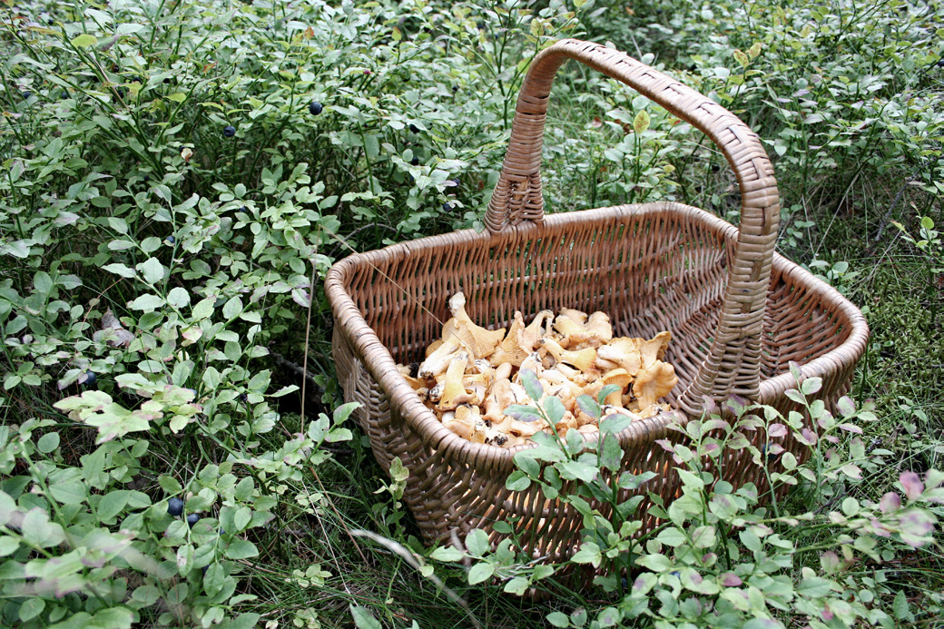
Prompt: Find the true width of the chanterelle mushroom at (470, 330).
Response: approximately 3.3 centimetres

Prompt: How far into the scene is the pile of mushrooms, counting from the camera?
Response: approximately 78.8 centimetres

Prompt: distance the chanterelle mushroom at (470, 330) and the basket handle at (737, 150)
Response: approximately 29.6 centimetres

